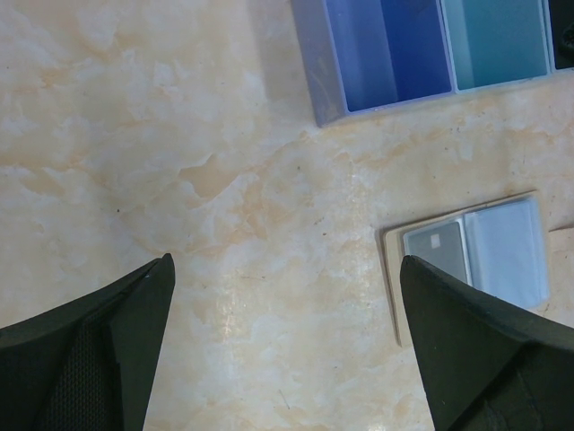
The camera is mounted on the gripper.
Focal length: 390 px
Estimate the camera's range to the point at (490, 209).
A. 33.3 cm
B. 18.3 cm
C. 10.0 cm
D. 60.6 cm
A.
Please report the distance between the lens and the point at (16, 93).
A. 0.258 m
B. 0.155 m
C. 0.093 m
A.
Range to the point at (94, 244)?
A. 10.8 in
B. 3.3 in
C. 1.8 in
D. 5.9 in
A.
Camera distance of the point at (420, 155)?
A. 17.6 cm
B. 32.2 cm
B.
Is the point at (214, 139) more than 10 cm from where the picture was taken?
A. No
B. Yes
B.
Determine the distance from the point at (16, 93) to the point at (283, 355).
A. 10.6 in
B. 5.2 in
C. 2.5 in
A.
